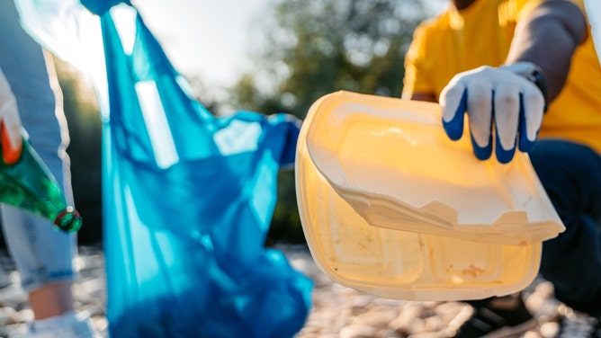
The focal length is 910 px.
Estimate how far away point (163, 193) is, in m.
1.269
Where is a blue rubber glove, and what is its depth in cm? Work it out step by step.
Location: (495, 109)
Edge pixels: (440, 102), (542, 114)
Apparent size = √((542 - 440)² + (114 - 102)²) = 103 px
Real size ≈ 10.2 cm
Distance = focal length × real size / apparent size = 910 × 10.2 / 103 = 90.1 cm
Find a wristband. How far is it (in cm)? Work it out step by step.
Location: (530, 75)
Edge pixels: (515, 62), (547, 104)
Apparent size = √((547 - 515)² + (104 - 62)²) = 53 px
Real size ≈ 5.8 cm
Distance = focal length × real size / apparent size = 910 × 5.8 / 53 = 99.6 cm
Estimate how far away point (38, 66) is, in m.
1.290
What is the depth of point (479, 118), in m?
0.892
